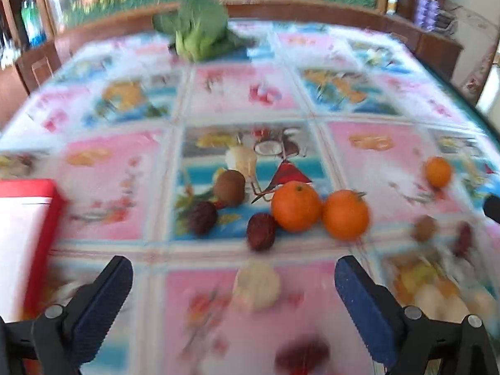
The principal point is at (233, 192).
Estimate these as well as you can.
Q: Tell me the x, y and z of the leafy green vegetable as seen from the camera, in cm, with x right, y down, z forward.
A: (-5.1, -24.1, 32.6)
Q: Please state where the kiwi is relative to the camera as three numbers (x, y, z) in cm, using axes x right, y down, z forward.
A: (-0.1, -0.1, 17.3)
